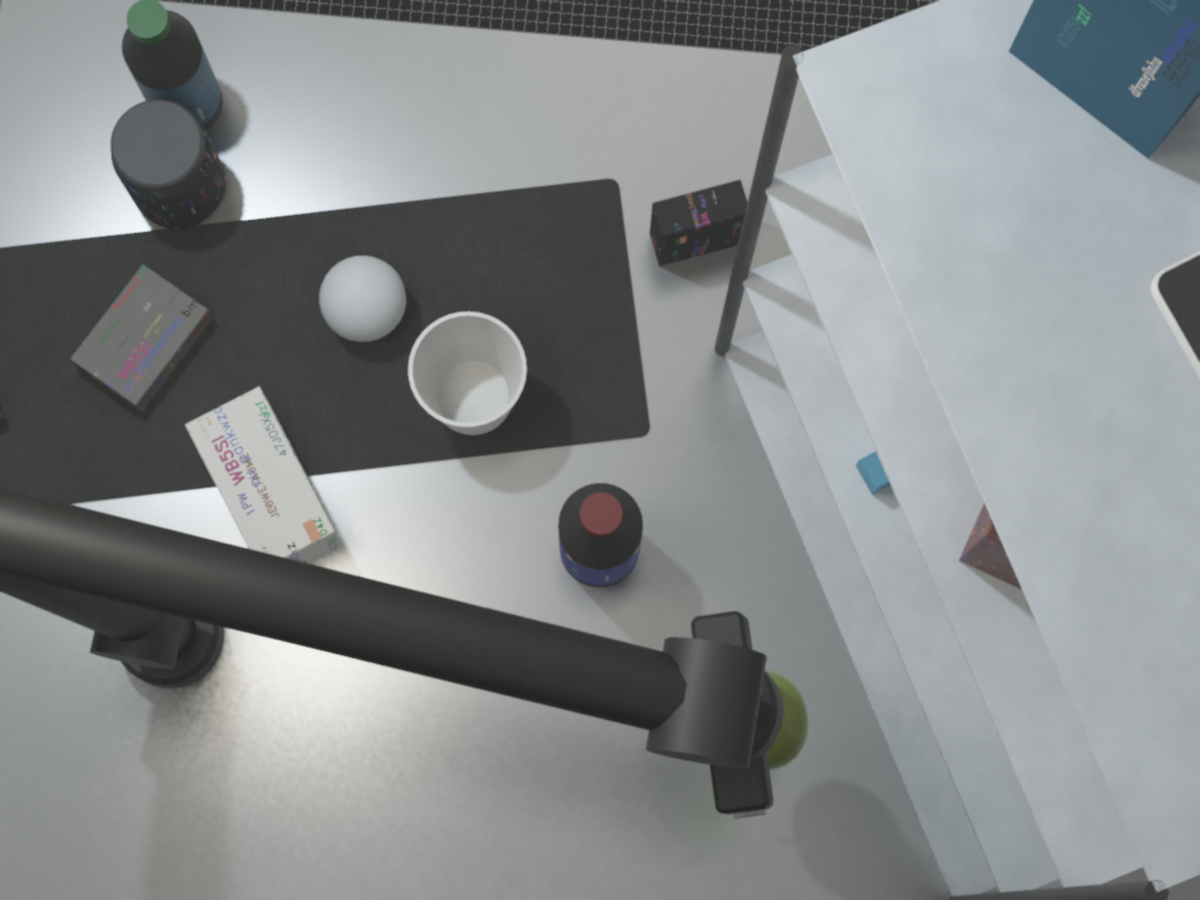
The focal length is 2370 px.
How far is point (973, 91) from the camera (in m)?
1.233
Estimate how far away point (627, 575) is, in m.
1.822
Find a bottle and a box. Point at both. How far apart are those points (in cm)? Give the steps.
Bottle: at (170, 61), depth ≈ 175.9 cm
Box: at (263, 480), depth ≈ 176.9 cm
Difference across the image ≈ 31.9 cm
Depth difference = 176.9 - 175.9 = 1.0 cm
Total distance = sqrt(difference across the image^2 + depth difference^2) = sqrt(31.9^2 + 1.0^2) = 31.9 cm
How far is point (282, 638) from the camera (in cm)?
134.5
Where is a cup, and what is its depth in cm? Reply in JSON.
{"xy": [467, 371], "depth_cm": 185.2}
